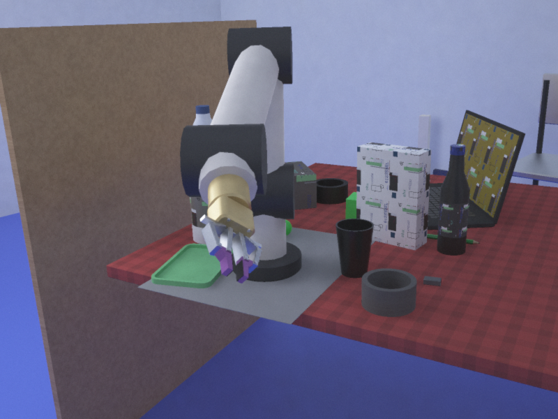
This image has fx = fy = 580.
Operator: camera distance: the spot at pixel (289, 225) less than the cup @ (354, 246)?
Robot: No
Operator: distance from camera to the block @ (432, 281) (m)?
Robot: 1.10 metres
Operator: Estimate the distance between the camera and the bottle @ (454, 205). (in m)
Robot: 1.20 metres
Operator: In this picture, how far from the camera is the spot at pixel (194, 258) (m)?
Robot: 1.25 metres
